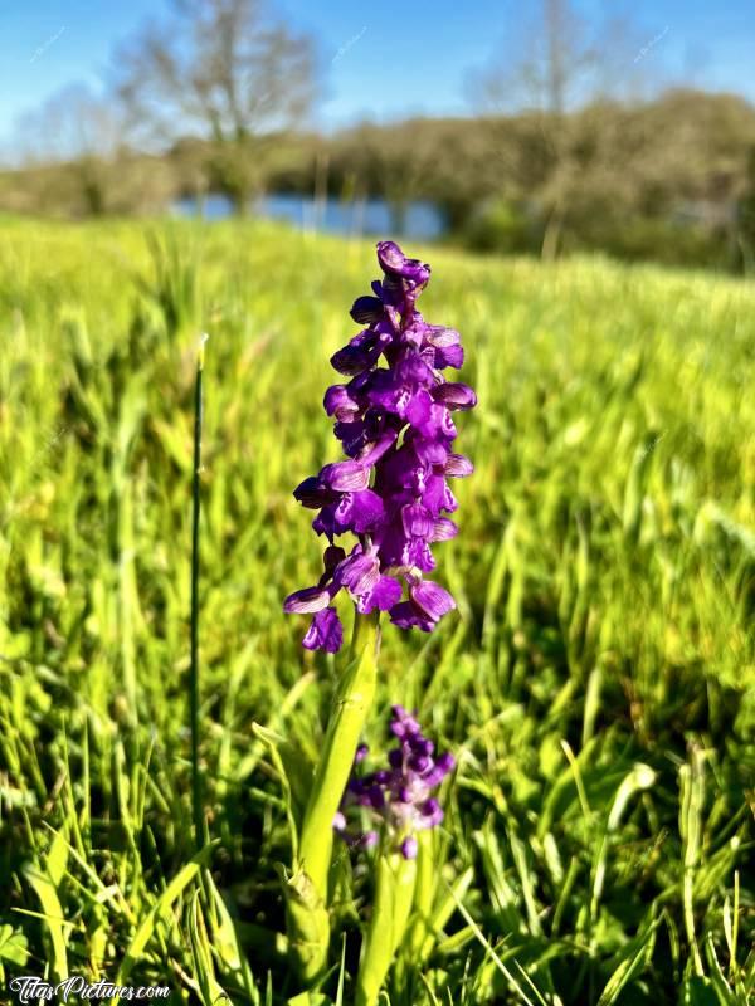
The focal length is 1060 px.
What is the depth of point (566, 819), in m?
0.284
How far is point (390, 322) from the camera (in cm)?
19.3
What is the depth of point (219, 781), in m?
0.279
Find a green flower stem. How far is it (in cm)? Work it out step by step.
Location: (330, 801)
Edge pixels: (302, 977), (370, 615)
Span in pixels = √((370 - 302)² + (977 - 615)²) = 368 px
True span ≈ 7.0 cm
Depth = focal length · true span / span in pixels = 1060 · 7.0 / 368 = 20.2 cm
